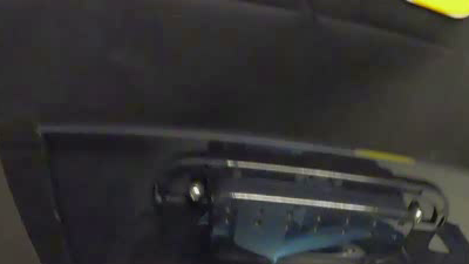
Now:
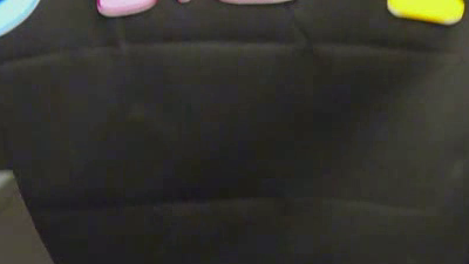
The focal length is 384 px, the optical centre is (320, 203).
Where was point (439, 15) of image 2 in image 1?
[448, 8]
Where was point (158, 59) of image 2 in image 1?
[153, 7]
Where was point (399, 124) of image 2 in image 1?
[383, 108]
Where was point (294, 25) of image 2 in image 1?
out of view
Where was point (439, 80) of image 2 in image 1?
[432, 71]
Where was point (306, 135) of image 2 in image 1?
[288, 105]
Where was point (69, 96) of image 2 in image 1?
[52, 35]
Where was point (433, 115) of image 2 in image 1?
[418, 104]
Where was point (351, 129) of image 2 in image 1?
[334, 106]
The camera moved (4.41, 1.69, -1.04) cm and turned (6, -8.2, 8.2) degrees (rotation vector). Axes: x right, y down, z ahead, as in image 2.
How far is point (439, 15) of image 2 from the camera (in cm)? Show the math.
Match in image 1: (448, 8)
Lens distortion: too large to triangulate
Depth by eye ≈ 59.6 cm
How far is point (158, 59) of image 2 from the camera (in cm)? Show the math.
Match in image 1: (153, 7)
Lens distortion: too large to triangulate
Depth by eye ≈ 58.7 cm
